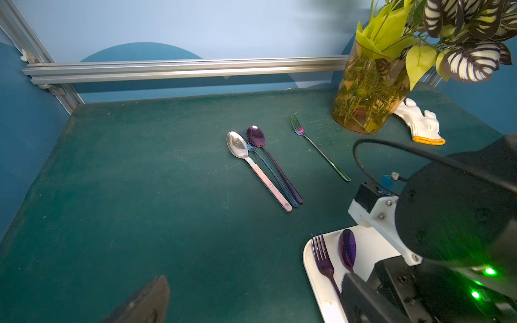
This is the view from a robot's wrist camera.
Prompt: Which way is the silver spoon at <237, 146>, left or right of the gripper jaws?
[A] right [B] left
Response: [B]

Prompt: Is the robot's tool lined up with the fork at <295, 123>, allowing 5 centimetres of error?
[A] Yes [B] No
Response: [B]

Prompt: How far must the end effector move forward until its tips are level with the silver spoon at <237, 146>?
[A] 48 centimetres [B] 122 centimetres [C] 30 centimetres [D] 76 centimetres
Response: [C]

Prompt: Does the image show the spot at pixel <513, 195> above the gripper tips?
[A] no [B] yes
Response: [B]

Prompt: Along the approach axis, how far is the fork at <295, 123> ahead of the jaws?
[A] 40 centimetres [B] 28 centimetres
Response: [A]

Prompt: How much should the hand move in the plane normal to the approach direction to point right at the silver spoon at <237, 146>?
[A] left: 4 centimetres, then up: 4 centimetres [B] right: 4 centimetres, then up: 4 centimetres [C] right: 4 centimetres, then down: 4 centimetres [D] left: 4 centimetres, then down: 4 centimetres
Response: [D]

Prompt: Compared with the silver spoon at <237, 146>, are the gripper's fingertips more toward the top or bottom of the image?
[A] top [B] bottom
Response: [B]

